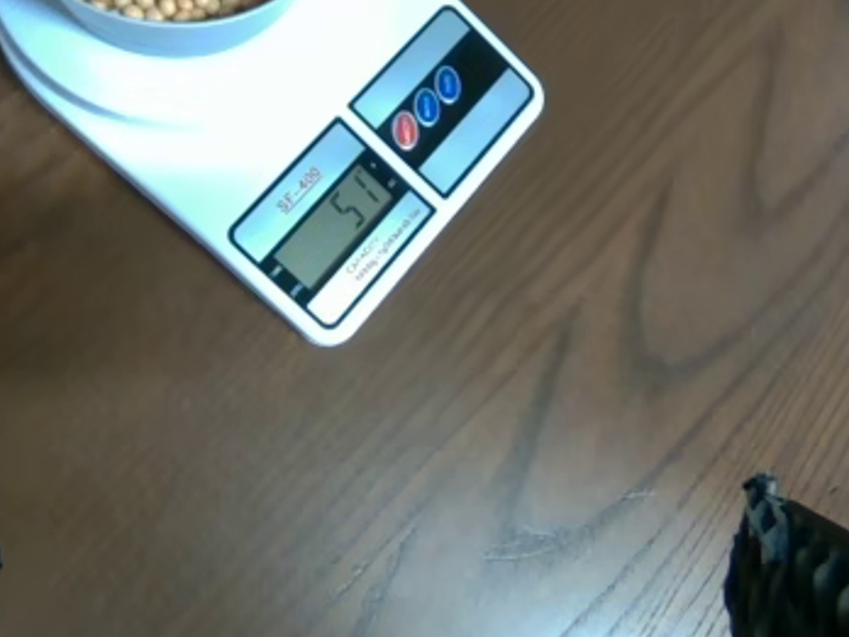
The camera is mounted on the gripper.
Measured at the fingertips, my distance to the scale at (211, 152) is twenty-three centimetres.
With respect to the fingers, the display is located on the left.
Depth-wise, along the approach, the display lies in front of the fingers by twenty-two centimetres.
